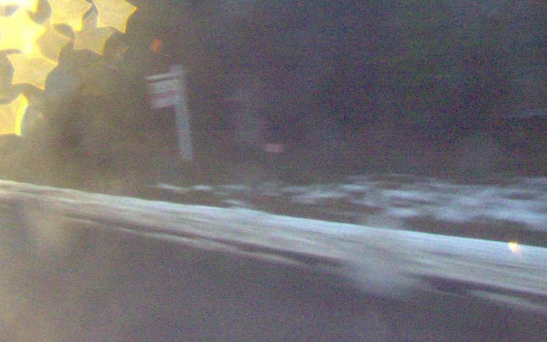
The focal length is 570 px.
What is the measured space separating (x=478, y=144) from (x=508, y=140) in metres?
0.47

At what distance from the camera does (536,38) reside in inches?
304

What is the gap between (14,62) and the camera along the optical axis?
14.2 m

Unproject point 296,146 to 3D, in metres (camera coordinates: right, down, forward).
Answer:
(0.43, -0.45, 10.73)

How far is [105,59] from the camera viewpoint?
40.5ft

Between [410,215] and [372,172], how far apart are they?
1501 mm

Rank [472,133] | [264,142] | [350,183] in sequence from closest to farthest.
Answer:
[472,133] < [350,183] < [264,142]

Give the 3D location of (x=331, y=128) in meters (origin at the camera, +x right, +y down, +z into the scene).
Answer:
(1.05, -0.77, 10.34)

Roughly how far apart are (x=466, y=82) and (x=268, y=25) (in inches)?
152

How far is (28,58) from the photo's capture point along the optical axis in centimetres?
1385

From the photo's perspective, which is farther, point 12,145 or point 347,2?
point 12,145

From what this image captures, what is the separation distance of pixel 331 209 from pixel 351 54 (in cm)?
260

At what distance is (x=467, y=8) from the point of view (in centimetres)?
804

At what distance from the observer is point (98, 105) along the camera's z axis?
13283 mm

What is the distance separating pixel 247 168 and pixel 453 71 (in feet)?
14.0

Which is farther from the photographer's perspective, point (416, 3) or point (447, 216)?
point (416, 3)

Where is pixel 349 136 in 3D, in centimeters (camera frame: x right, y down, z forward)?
(133, -60, 999)

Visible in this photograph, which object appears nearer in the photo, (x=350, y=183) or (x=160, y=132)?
(x=350, y=183)

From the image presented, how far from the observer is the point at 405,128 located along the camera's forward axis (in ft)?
30.0

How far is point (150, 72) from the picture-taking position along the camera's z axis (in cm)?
1237

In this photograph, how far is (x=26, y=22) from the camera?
43.8 feet

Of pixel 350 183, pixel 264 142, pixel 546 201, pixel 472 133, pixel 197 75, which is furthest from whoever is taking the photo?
pixel 197 75

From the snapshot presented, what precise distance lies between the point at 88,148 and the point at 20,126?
5.83 metres
